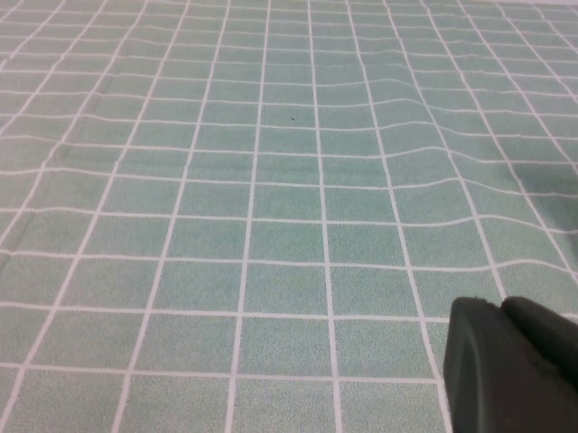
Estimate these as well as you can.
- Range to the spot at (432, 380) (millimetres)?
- around 250mm
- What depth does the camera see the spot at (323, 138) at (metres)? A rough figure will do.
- around 0.40m
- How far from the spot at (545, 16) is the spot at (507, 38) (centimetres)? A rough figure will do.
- around 11cm
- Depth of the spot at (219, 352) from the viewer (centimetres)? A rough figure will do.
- around 25cm
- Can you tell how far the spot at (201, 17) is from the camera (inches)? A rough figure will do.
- around 22in
